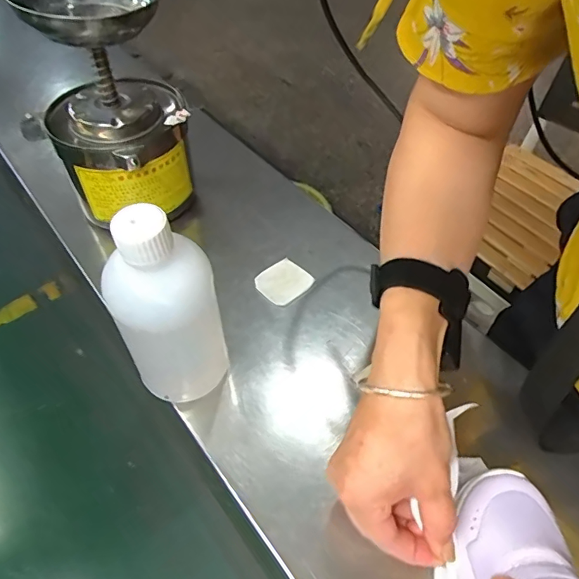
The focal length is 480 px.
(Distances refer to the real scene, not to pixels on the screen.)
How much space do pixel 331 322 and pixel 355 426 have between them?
16.4 centimetres

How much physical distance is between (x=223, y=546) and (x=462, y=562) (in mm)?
170

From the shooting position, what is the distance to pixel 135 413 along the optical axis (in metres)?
0.437

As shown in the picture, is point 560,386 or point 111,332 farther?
point 111,332

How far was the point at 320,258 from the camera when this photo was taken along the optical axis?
0.530m

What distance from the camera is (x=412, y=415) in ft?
0.937

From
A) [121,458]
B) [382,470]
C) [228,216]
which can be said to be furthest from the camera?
[228,216]

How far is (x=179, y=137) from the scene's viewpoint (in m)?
0.500

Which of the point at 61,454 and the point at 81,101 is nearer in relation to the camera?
the point at 61,454

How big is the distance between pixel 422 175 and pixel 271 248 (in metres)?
0.224

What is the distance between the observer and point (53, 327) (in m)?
0.499

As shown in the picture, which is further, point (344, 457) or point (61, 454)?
point (61, 454)

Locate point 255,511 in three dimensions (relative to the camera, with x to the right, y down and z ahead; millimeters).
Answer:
(-25, 161, 354)

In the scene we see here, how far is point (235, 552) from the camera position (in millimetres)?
364

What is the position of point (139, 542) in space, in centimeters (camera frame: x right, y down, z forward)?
(-11.4, 19.3, 37.0)

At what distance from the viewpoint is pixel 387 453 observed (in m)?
0.286

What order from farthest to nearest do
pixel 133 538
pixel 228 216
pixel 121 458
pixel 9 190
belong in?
1. pixel 9 190
2. pixel 228 216
3. pixel 121 458
4. pixel 133 538

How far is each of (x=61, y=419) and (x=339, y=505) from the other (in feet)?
0.855

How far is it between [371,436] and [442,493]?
2.14 inches

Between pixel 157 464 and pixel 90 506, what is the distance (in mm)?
58

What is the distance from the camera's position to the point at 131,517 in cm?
38.1

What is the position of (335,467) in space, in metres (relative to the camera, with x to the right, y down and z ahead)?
(0.029, 0.112, 0.307)

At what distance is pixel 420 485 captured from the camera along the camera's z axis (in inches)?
11.47
